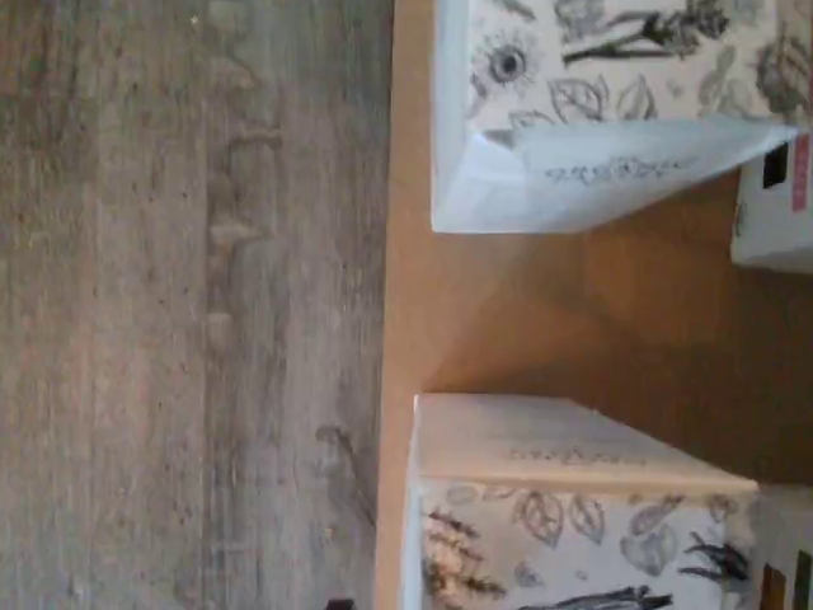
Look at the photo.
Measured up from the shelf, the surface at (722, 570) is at 189 mm.
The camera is 325 mm above the shelf.
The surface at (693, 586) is 189 mm above the shelf.
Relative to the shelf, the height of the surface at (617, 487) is 186 mm.
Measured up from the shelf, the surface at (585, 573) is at 189 mm.
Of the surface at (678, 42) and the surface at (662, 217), the surface at (678, 42) is higher.
